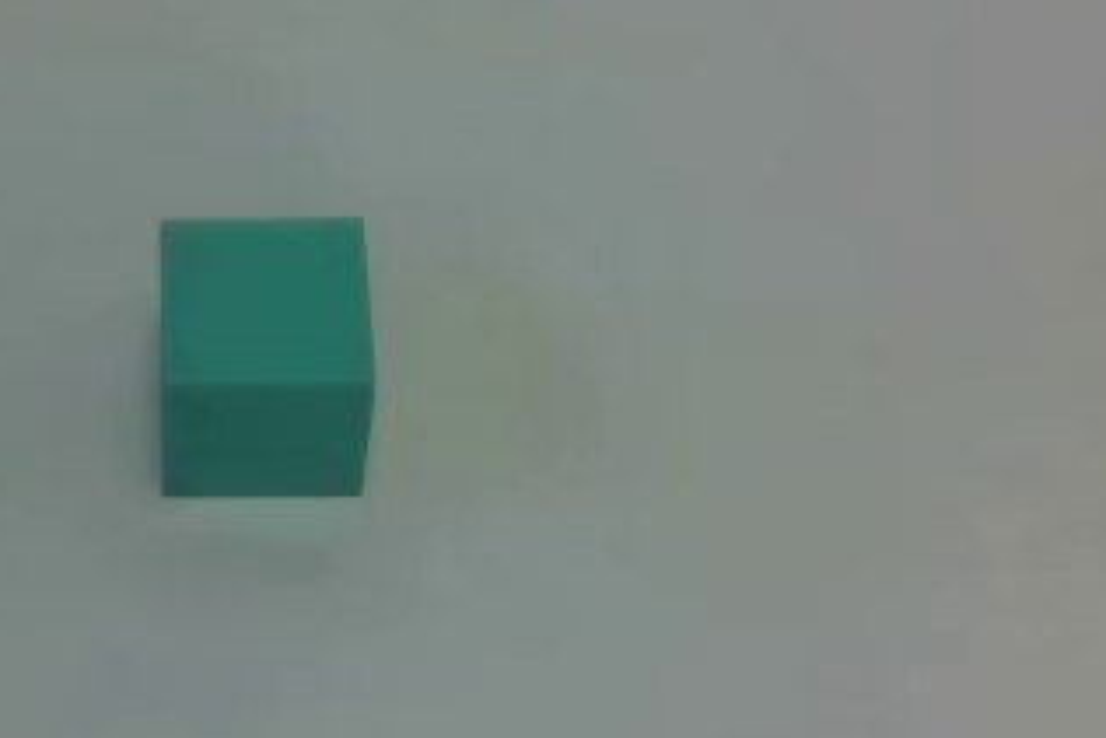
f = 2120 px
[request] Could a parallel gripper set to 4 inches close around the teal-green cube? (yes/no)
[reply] Yes.
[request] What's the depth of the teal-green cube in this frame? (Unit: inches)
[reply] I'd say 16 inches.
